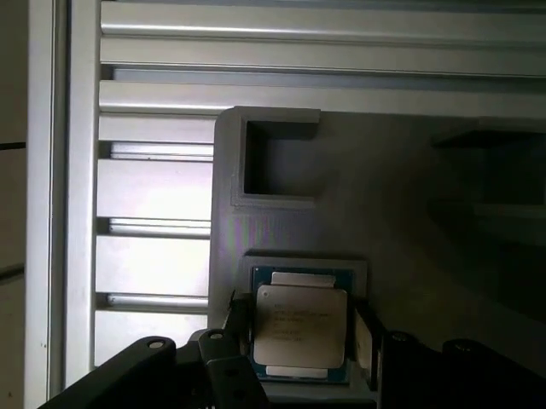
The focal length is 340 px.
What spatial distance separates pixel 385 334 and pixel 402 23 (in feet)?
0.492

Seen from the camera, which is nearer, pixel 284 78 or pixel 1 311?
pixel 284 78

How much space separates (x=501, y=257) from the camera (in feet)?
0.548

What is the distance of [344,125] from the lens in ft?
0.546

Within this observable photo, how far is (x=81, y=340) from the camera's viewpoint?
177mm

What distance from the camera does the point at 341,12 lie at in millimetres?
170

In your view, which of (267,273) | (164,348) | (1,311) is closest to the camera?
(164,348)

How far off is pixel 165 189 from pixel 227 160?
0.119ft

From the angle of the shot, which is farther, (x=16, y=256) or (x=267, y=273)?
(x=16, y=256)

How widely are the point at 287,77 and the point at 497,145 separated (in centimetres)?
10.5

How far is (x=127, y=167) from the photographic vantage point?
0.173 m

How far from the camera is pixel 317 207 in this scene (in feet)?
0.546

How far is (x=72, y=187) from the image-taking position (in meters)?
0.173

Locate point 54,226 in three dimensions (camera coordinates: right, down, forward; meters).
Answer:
(-0.115, 0.009, 0.175)

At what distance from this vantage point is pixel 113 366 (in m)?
0.087

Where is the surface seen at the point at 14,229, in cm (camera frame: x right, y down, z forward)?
(-78.8, 6.4, 101.5)

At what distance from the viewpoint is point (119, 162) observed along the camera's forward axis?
6.79 inches

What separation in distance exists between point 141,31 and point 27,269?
13.7 cm

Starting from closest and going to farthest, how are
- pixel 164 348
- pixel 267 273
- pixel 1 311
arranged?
pixel 164 348
pixel 267 273
pixel 1 311

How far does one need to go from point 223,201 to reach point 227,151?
0.025 metres

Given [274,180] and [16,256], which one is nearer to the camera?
[274,180]

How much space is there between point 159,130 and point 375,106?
11.1 cm

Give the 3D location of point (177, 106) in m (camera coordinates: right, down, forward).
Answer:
(-0.049, -0.052, 0.172)
